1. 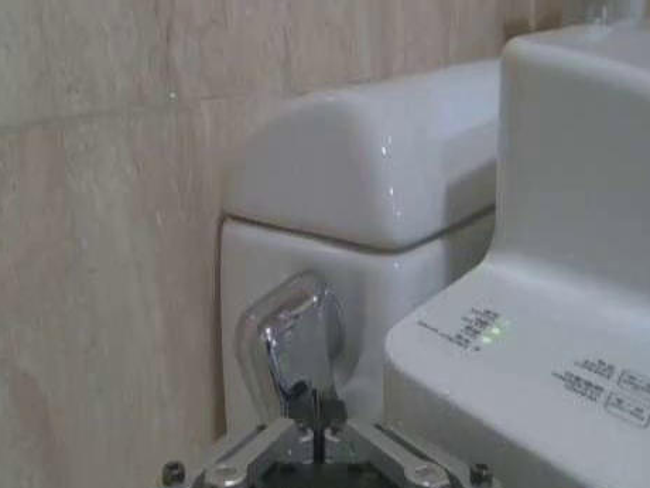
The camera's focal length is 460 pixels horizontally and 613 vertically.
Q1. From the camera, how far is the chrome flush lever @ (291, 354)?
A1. 8.2 inches from the camera.

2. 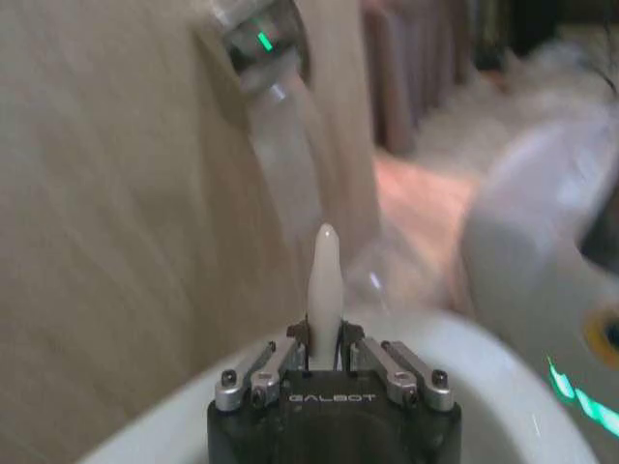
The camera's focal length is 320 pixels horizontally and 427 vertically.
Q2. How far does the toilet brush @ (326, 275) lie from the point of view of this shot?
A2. 7.9 inches.

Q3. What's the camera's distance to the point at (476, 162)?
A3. About 42.3 inches from the camera.

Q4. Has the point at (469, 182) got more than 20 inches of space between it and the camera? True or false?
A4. True.

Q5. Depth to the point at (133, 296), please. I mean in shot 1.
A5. Its depth is about 12.8 inches.

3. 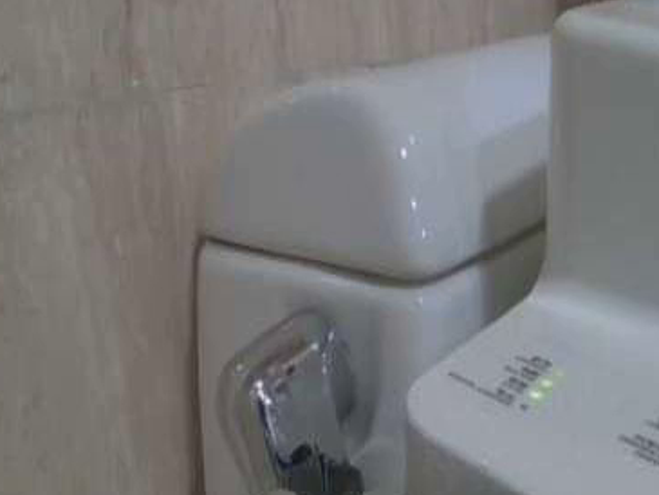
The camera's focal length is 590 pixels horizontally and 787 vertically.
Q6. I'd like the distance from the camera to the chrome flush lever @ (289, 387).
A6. The camera is 8.3 inches from the chrome flush lever @ (289, 387).

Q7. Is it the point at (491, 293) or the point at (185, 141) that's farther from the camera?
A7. That would be the point at (185, 141).

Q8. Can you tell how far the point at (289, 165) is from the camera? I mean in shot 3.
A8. I'd say 11.2 inches.

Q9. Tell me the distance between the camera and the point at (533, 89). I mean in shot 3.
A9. I'd estimate 12.2 inches.

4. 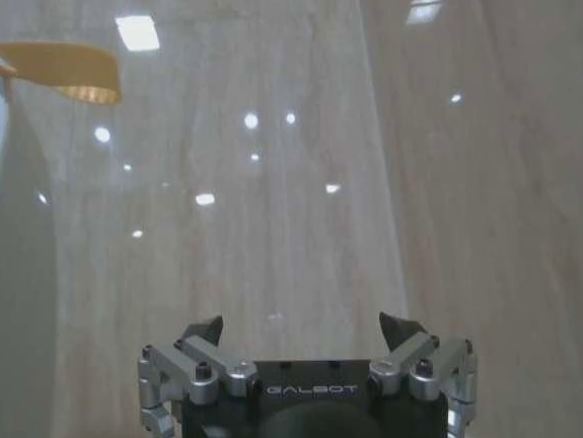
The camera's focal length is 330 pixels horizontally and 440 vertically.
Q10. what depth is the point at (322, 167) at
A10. It's roughly 21.6 inches from the lens.

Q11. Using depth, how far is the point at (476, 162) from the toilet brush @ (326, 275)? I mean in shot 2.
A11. 41.7 inches

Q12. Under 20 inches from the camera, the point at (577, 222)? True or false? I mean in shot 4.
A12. True.

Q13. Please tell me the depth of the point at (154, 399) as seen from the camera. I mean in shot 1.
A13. Approximately 13.3 inches.

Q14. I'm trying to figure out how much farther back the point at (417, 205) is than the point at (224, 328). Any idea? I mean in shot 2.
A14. Approximately 13.8 inches.

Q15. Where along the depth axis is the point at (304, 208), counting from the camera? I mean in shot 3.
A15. Looks like 11.0 inches.

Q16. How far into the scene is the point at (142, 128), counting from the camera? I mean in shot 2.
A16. Roughly 18.4 inches from the viewpoint.

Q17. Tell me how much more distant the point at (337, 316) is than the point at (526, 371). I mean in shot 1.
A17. The gap is 3.0 inches.

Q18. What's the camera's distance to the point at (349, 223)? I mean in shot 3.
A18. 10.3 inches.

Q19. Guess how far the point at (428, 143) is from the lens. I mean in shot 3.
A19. Somewhere near 9.9 inches.

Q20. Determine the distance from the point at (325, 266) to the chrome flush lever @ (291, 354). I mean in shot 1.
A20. ~2.5 inches

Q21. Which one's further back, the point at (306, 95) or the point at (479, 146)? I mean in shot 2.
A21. The point at (479, 146) is farther.

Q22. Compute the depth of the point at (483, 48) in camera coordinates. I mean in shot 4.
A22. About 10.8 inches from the camera.

